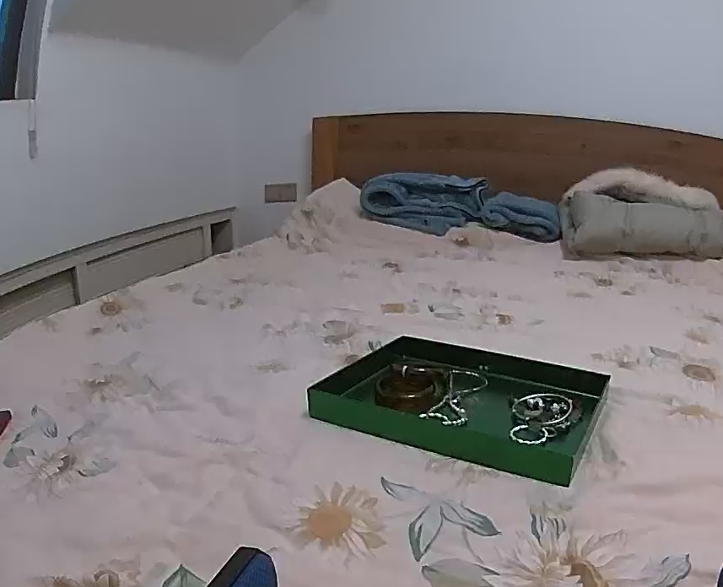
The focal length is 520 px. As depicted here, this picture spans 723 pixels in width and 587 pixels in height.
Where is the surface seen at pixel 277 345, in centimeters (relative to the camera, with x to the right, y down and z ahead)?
(-13.5, 7.8, 82.8)

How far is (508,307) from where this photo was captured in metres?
0.985

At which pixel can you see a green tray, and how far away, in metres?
(352, 408), 0.542 metres

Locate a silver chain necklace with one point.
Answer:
(455, 400)

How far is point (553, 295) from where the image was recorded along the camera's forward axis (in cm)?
108.0

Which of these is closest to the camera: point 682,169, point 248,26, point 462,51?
point 682,169

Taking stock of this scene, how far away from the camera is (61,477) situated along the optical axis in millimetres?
489

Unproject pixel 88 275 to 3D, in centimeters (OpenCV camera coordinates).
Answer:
(-99.5, -11.3, 170.1)

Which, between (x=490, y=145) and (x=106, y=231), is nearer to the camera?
(x=106, y=231)

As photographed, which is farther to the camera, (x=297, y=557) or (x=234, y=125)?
(x=234, y=125)

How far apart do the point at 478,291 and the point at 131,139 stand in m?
1.490

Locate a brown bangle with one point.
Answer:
(407, 389)

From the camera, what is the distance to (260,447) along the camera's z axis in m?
0.522

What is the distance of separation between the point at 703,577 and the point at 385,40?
222.1cm

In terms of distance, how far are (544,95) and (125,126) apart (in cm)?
159.4

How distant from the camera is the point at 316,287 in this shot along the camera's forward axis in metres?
1.211

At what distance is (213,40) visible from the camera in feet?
6.816

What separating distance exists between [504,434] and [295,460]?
220mm

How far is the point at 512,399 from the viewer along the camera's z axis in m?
0.593

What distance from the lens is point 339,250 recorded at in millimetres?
1644
